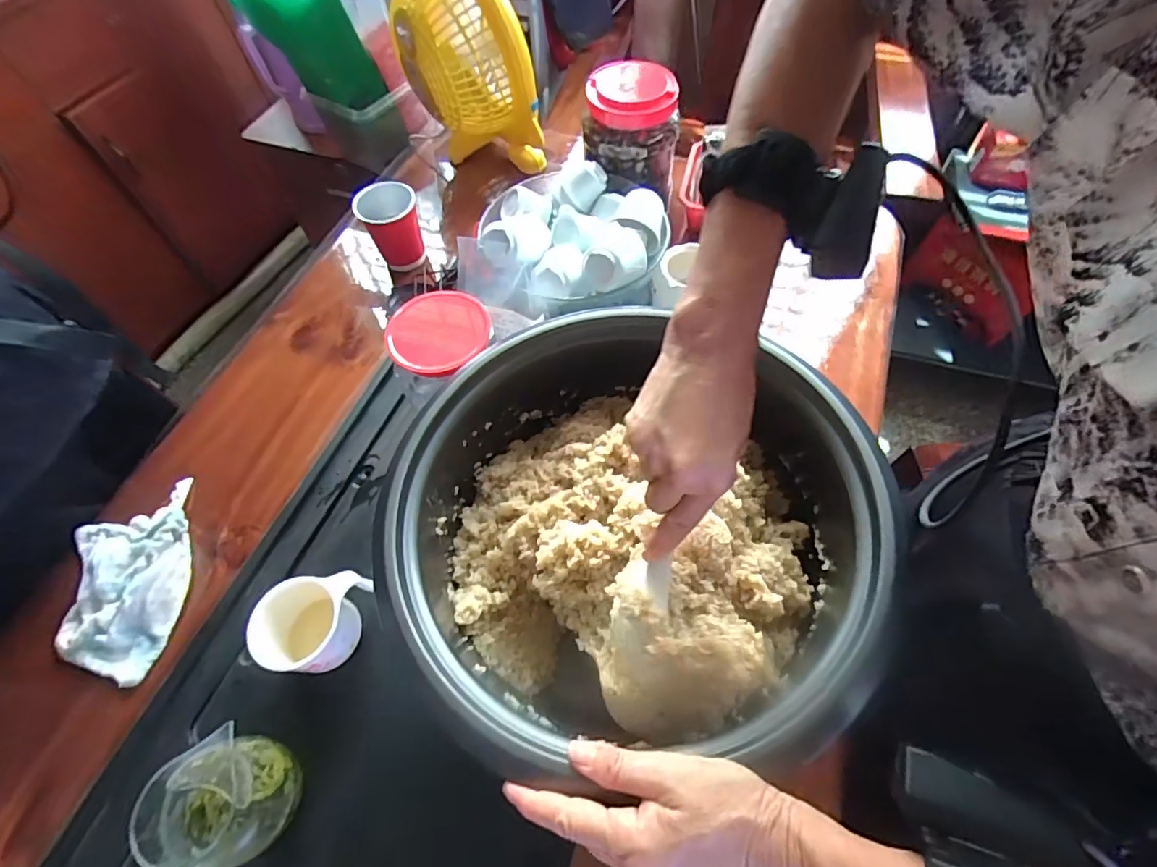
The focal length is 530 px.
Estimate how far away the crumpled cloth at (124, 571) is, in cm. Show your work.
Edge pixels: (177, 482), (136, 686)
Physical size ≈ 19.8 cm
Size in the image = √((177 − 136)² + (686 − 482)²) = 208 px
Depth = focal length × physical size / size in the image = 530 × 19.8 / 208 = 50.5 cm
